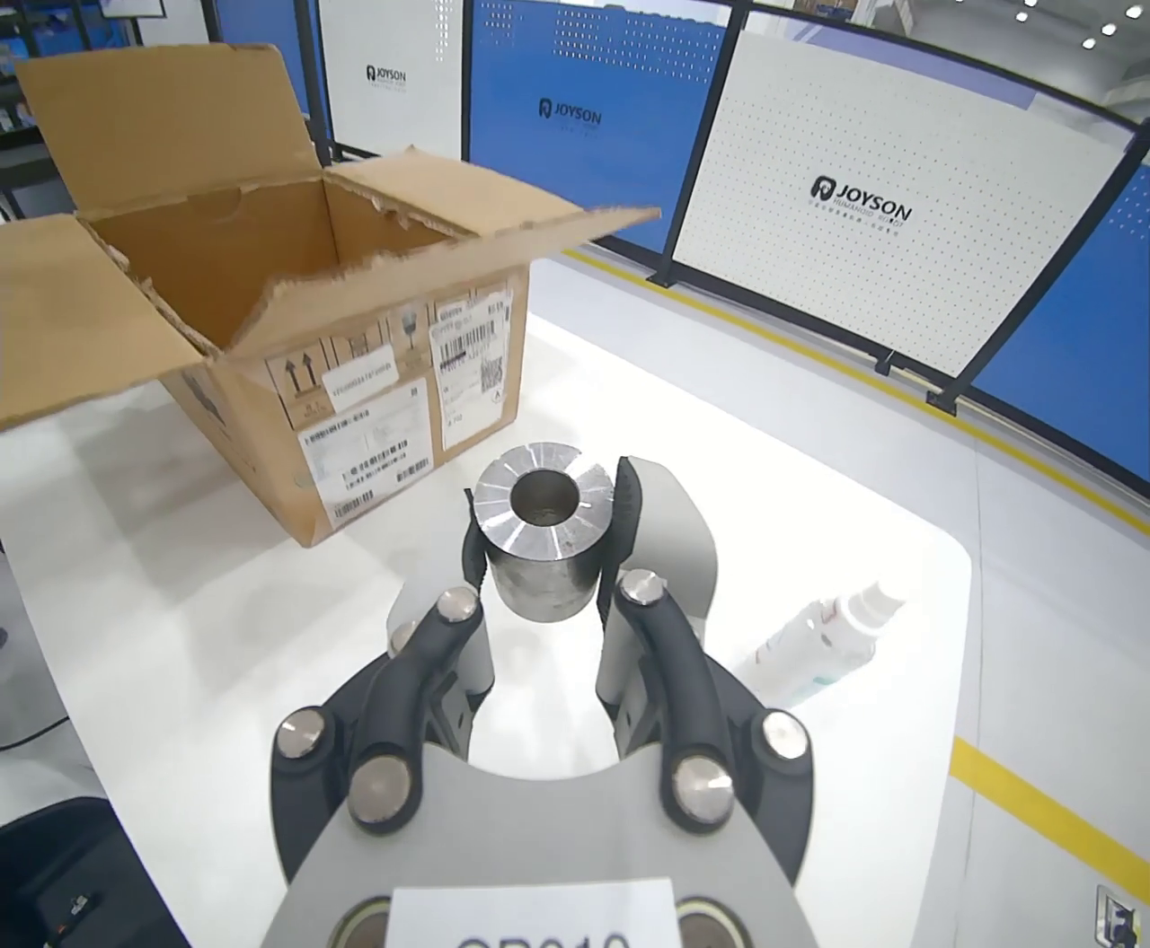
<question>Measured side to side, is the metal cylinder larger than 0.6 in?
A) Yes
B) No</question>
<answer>A</answer>
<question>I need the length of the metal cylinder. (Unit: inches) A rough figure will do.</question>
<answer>2 in</answer>
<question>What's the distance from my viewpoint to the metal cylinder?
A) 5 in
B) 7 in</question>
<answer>A</answer>
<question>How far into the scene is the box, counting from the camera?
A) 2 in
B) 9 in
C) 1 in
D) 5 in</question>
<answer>B</answer>
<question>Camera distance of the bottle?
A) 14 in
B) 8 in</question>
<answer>B</answer>
